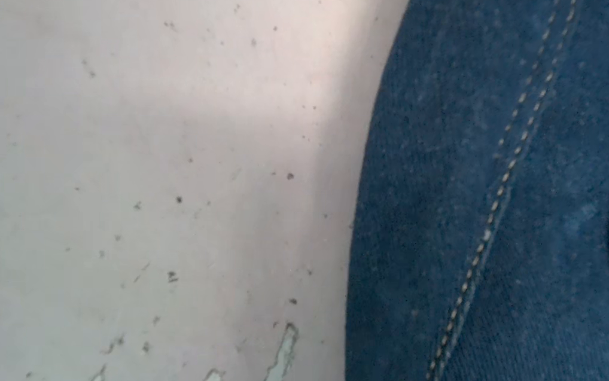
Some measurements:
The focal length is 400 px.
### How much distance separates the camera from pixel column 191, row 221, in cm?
9.9 cm

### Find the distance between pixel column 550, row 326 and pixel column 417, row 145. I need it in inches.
1.9 in

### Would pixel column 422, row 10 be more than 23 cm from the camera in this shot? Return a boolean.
false

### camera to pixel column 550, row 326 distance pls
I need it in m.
0.082 m

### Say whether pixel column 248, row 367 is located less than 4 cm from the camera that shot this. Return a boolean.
false

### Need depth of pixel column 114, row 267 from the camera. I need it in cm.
10.0 cm

